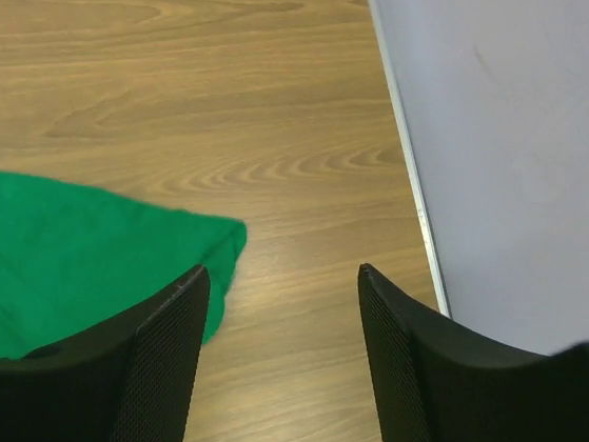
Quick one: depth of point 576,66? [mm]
267
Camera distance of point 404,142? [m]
0.399
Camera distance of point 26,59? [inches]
13.2
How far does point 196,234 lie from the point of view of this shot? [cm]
33.6
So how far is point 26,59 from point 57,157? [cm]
8.8
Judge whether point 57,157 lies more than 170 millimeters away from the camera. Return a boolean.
True
